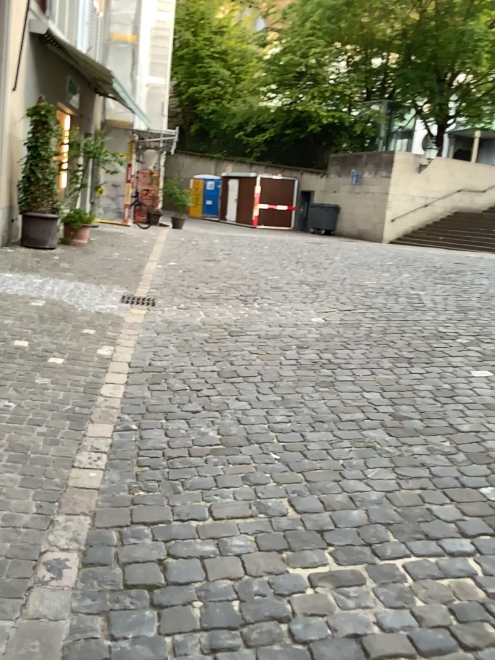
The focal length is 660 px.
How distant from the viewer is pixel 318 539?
2740 millimetres

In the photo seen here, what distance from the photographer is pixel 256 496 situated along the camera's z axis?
307 cm

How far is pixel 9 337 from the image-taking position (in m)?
4.95

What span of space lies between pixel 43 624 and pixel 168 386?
2.36 metres

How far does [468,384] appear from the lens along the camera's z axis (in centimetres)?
489

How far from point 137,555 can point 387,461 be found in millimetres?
1483

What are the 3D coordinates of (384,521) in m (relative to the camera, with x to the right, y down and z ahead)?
(0.59, 0.83, 2.91)

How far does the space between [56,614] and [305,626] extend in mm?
824

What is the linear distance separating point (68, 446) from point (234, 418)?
1.02 meters

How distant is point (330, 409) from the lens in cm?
422

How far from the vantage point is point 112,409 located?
13.0 feet

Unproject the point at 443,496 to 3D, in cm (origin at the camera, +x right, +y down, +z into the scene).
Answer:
(92, 78, 316)

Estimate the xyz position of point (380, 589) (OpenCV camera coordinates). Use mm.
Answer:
(481, 938, 2444)

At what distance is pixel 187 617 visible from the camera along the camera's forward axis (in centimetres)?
225

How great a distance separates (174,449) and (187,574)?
107cm

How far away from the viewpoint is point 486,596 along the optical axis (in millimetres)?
2441

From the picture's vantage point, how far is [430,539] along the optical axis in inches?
110
